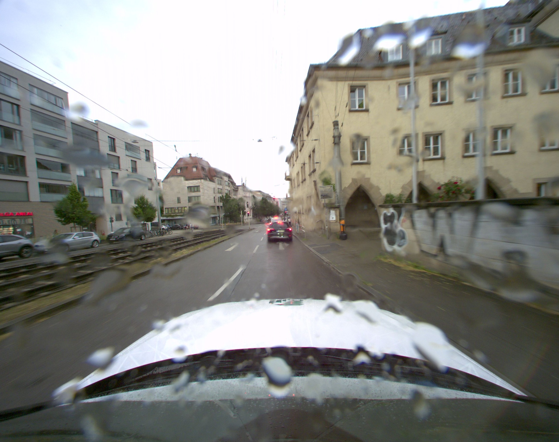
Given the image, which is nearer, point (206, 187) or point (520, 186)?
point (520, 186)

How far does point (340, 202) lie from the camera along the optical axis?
47.6ft

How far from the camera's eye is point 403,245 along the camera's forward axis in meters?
6.11

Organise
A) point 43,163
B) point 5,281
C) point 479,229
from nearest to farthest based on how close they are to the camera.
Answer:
point 479,229 → point 5,281 → point 43,163

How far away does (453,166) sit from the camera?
50.1ft

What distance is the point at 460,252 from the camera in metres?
4.26

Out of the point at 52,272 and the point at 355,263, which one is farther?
the point at 52,272

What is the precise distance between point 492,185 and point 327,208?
41.4 ft

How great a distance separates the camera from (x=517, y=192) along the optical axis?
1481 cm

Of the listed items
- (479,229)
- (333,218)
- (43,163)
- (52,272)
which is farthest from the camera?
(43,163)

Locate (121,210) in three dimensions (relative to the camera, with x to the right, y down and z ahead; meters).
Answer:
(-27.90, -1.61, 36.01)

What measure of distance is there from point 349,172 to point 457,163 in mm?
7775

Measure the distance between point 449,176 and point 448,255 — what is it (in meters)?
14.3

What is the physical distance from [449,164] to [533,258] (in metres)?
15.6

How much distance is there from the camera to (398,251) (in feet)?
20.9

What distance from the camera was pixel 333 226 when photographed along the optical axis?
13.8m

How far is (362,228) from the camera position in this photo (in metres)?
16.7

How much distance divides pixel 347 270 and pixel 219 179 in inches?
2979

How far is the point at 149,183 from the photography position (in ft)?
140

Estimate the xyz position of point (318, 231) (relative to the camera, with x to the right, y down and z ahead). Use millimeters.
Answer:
(3179, 1008, 19028)

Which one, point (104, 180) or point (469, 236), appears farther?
point (104, 180)

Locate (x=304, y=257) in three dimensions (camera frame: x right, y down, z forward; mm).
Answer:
(871, 1575, 8789)

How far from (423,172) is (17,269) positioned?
910 inches
